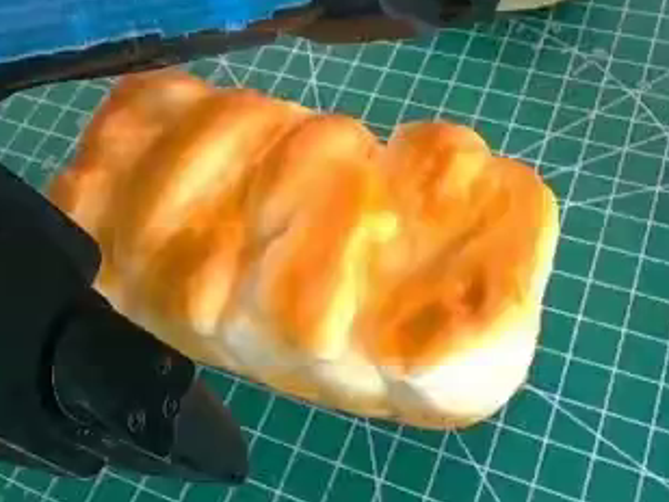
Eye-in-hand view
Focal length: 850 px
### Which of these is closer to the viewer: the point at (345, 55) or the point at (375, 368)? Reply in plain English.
Between the point at (345, 55) and the point at (375, 368), the one closer to the camera is the point at (375, 368).

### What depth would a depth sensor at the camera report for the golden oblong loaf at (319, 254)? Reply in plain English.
In this image, the depth of the golden oblong loaf at (319, 254) is roughly 161mm.

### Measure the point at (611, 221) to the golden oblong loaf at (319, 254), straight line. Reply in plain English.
The distance from the point at (611, 221) to the golden oblong loaf at (319, 254) is 80mm.

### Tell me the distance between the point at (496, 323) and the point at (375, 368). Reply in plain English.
The distance from the point at (496, 323) to the point at (375, 368) is 24mm.

